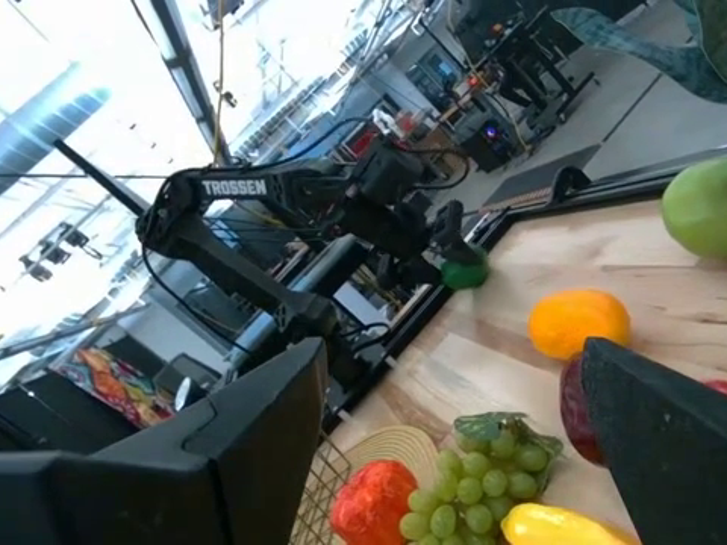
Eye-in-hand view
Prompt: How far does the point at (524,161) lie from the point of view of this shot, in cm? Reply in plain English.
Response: The z-distance from the camera to the point at (524,161) is 488.7 cm.

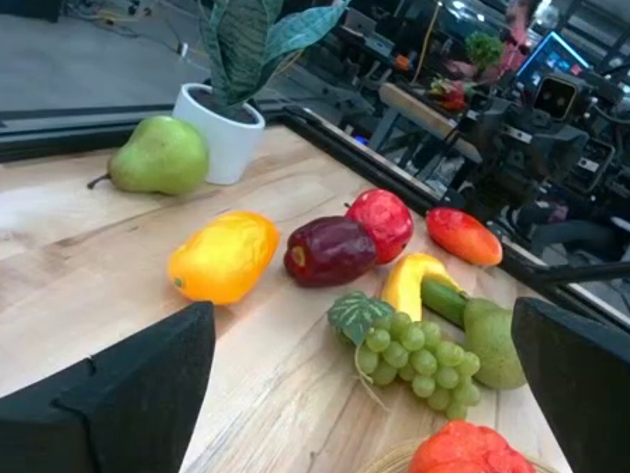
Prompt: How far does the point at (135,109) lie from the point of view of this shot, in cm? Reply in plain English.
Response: The z-distance from the camera to the point at (135,109) is 265.6 cm.

